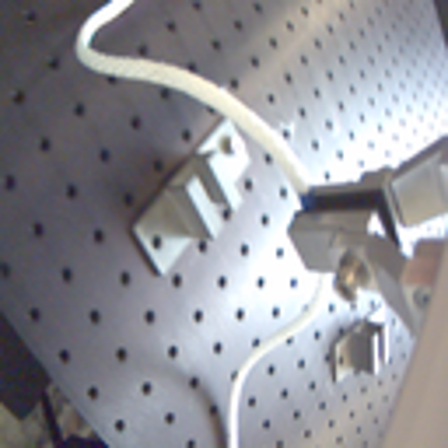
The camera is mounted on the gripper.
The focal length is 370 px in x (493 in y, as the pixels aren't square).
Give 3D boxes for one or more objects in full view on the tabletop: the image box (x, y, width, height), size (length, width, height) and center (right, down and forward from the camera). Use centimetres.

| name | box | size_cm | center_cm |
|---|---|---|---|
| white plastic bracket | [133, 122, 115, 154] | [8.7, 3.7, 2.9] | [-1.0, -1.2, 22.4] |

